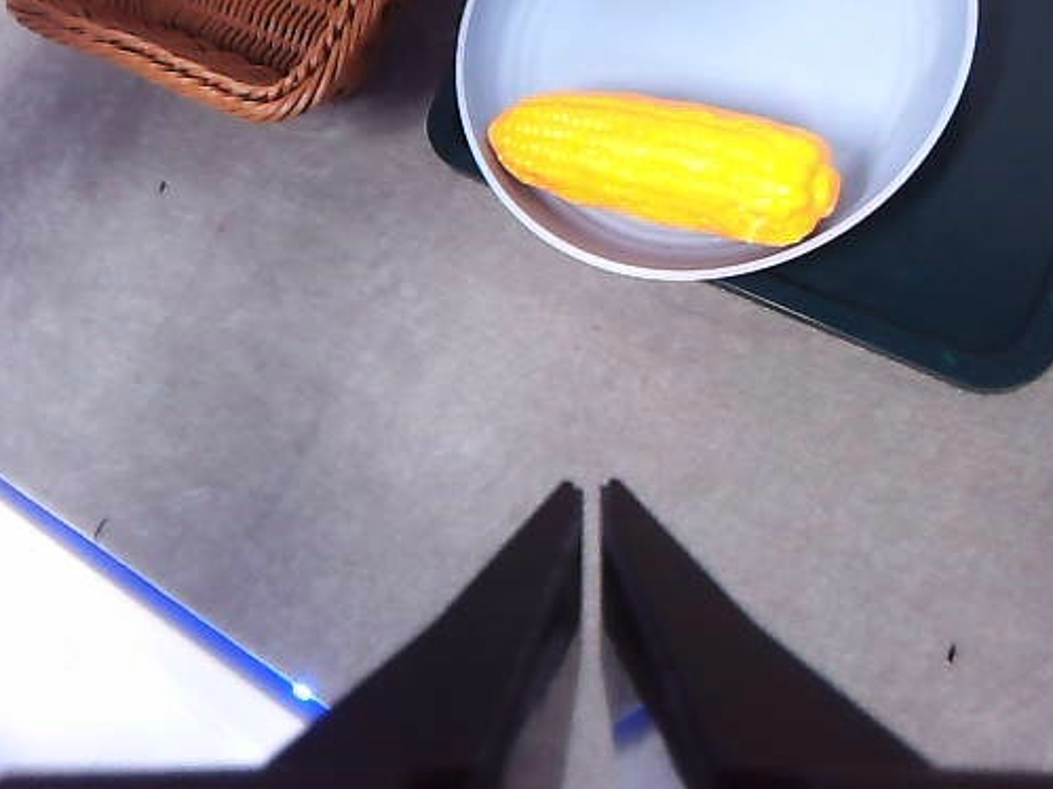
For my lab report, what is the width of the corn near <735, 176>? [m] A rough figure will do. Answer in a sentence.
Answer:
The physical width of the corn near <735, 176> comes out to 0.04 m.
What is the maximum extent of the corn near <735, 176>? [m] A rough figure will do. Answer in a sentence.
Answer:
Lengthwise, the corn near <735, 176> comes in at around 0.13 m.
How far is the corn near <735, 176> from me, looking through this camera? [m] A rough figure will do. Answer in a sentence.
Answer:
The corn near <735, 176> is at a depth of 0.32 m.
